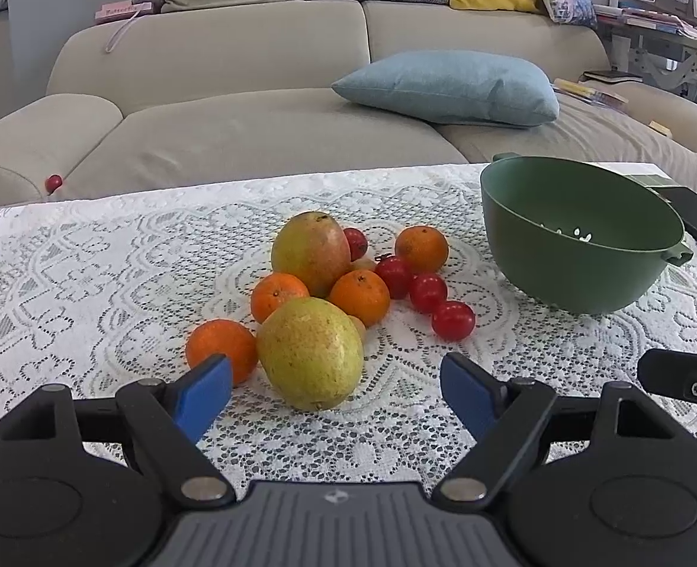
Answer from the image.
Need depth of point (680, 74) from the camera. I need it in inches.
Point (680, 74) sits about 46.8in away.
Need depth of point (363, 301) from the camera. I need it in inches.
Point (363, 301) sits about 12.5in away.
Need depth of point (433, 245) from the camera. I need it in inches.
Point (433, 245) sits about 14.7in away.
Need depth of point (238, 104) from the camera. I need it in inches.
Point (238, 104) sits about 36.1in away.
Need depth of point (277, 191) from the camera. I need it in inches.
Point (277, 191) sits about 21.5in away.
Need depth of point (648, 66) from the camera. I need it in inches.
Point (648, 66) sits about 52.4in away.
